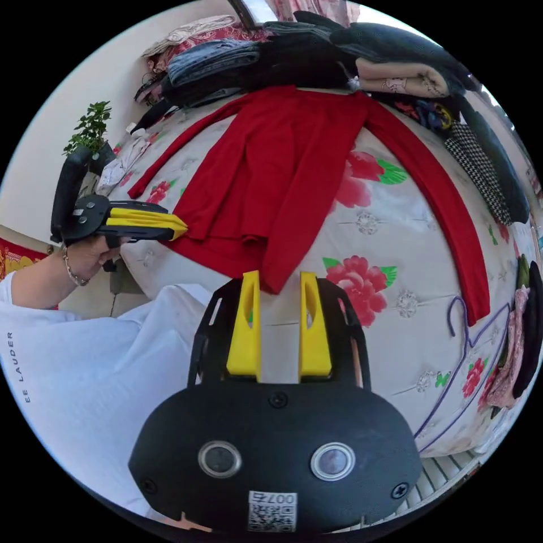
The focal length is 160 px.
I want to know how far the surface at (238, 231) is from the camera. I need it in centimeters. 21.4 centimeters
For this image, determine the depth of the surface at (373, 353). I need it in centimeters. 15.7 centimeters
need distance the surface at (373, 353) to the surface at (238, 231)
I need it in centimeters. 23.7 centimeters
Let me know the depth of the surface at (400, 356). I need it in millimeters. 148 millimeters
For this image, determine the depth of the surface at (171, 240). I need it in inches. 8.9 inches
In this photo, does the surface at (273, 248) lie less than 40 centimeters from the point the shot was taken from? yes
